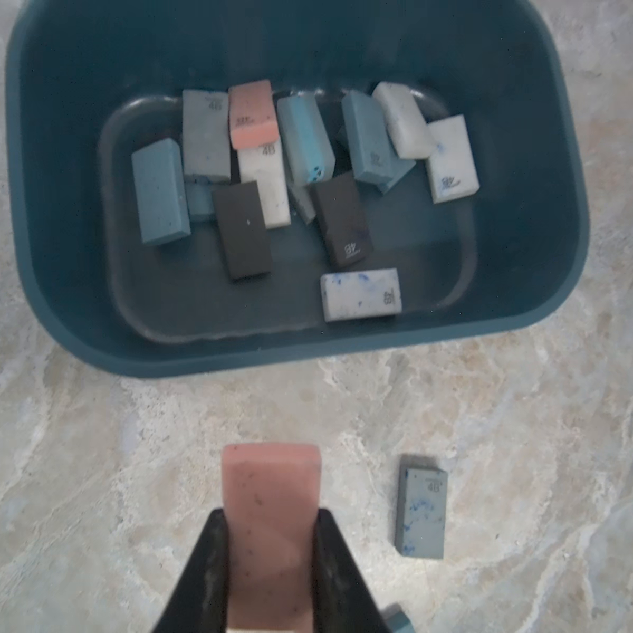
(1) Pushing the blue eraser at (164, 222) leftward: does that bring it nearer the image centre?
Solution: No.
(2) If one person said the white eraser at (358, 295) is left of the pink eraser at (252, 108) and another said the pink eraser at (252, 108) is left of the white eraser at (358, 295), which claim would be right, the first claim or the second claim?
Solution: The second claim.
(3) Suppose the white eraser at (358, 295) is pushed on its right side, camera view. Does it slide toward the pink eraser at (252, 108)?
Solution: Yes.
